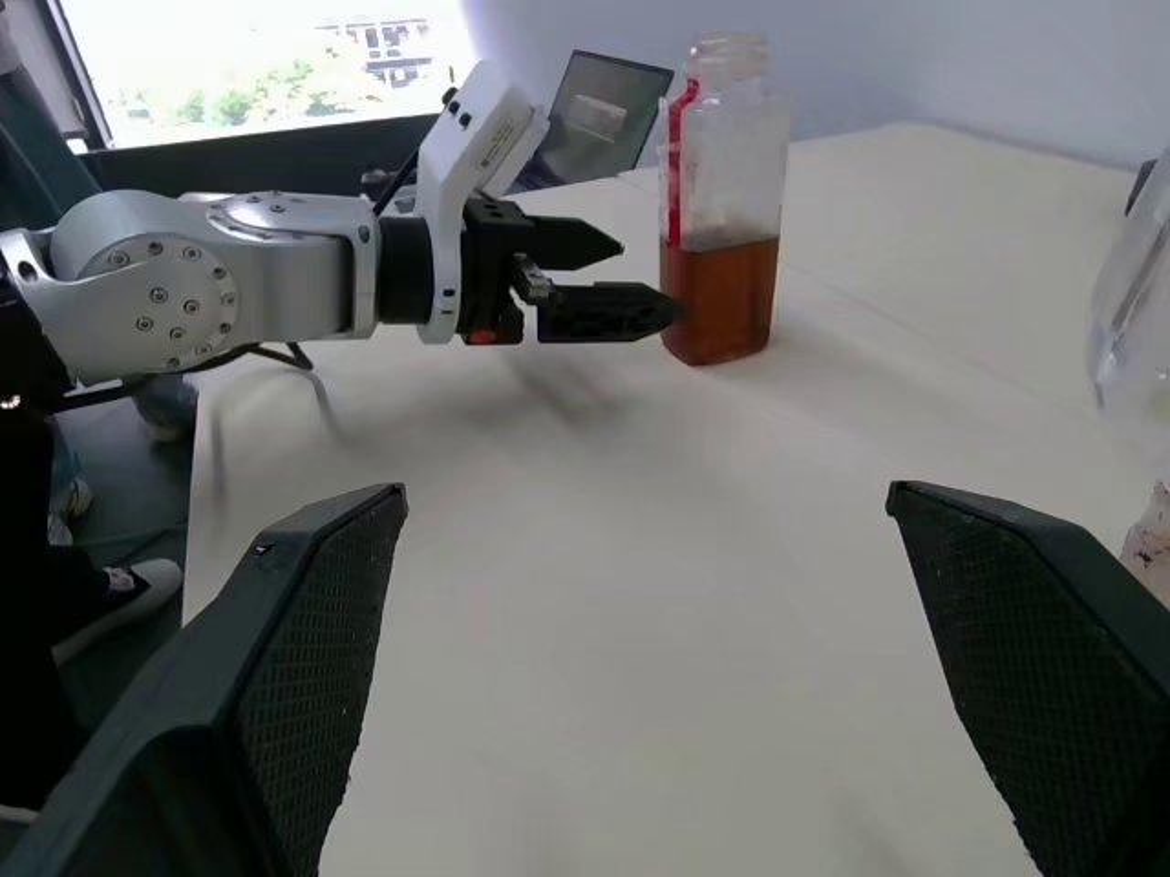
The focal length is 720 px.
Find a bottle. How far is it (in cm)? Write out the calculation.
Position in the image: (724, 154)
Endpoints: (662, 195), (781, 203)
Span in pixels = √((781 − 662)² + (203 − 195)²) = 119 px
Actual span ≈ 6.3 cm
Distance = focal length × actual span ÷ span in pixels = 720 × 6.3 ÷ 119 = 38.1 cm
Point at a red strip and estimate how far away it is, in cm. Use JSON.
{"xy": [688, 95], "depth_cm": 33.6}
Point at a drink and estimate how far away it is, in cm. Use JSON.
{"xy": [724, 287], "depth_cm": 38.7}
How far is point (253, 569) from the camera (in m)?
0.072
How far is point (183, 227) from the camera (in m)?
0.274
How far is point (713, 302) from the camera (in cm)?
39.1
